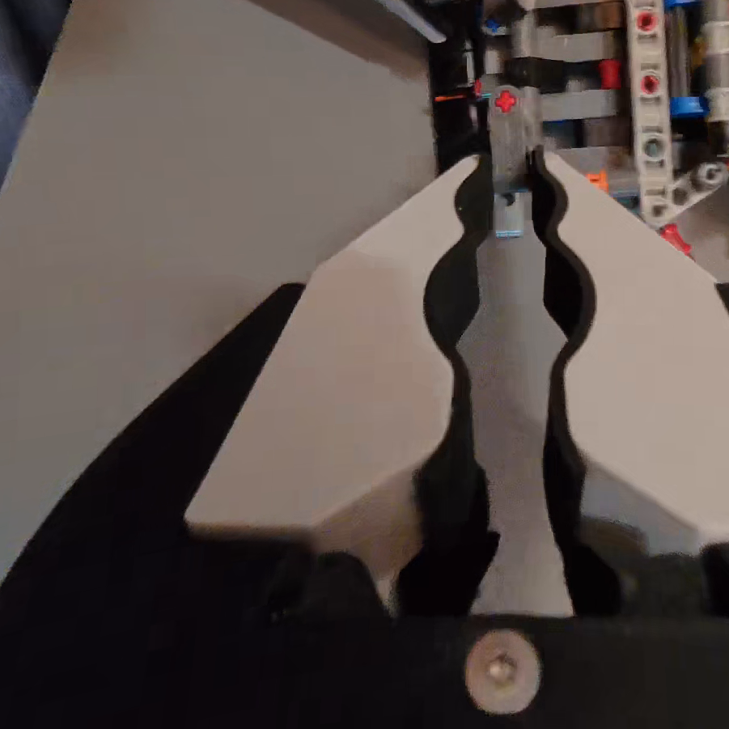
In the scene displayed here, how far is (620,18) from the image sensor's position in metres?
0.15

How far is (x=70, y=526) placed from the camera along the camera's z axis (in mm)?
76

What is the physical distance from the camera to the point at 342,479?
7.4 centimetres

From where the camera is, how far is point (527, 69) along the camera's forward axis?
15.6 cm

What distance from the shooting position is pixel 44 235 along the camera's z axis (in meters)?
0.25

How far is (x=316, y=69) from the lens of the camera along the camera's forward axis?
0.655ft

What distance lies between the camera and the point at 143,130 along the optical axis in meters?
0.23

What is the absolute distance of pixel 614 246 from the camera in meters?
0.09
